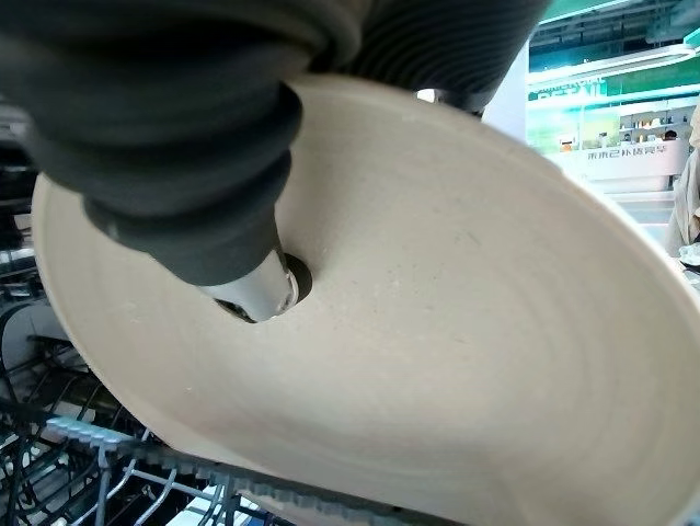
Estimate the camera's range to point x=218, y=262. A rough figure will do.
67 mm

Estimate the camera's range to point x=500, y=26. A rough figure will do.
66 mm

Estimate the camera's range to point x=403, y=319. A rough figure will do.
119 mm

